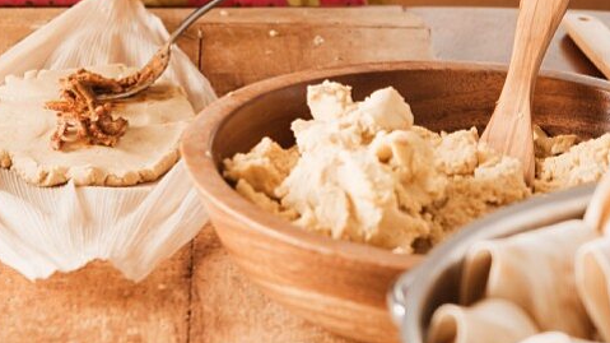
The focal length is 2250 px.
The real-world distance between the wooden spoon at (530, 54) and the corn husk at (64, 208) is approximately 0.9 ft.
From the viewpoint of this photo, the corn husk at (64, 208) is 4.3 ft away.
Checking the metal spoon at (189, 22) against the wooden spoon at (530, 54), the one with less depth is the wooden spoon.
